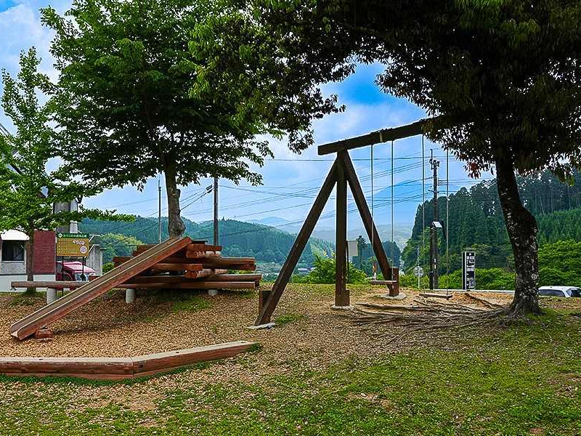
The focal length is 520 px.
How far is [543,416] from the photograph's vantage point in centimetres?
471

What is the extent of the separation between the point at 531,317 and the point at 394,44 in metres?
4.69

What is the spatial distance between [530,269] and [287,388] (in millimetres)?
4677

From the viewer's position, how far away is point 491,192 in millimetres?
56578

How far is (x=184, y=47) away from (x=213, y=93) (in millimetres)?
3685

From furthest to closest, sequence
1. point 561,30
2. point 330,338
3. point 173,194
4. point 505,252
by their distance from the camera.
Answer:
point 505,252
point 173,194
point 330,338
point 561,30

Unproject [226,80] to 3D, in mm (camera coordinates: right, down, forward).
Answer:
(-1173, -2508, 9377)

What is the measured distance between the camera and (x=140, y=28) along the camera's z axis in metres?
12.1

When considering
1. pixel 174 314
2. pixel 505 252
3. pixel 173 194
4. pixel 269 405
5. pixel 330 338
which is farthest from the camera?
pixel 505 252

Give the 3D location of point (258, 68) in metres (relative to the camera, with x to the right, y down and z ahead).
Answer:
(-0.57, -2.69, 9.31)

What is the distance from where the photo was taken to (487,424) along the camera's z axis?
4.61m

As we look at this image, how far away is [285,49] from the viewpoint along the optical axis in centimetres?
902

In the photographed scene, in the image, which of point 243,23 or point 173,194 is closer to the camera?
point 243,23

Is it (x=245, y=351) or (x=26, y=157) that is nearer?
(x=245, y=351)

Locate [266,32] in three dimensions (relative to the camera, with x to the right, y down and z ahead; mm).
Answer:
(-411, -3216, 8937)

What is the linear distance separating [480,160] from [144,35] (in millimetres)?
8232

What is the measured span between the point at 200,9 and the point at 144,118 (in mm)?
2970

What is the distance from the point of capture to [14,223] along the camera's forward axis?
1338cm

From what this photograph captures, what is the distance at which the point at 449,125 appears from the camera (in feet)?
26.5

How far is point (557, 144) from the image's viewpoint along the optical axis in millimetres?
7427

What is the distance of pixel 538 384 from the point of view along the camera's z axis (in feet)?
18.0

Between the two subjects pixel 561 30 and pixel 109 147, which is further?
pixel 109 147

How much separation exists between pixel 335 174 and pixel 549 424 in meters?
6.67
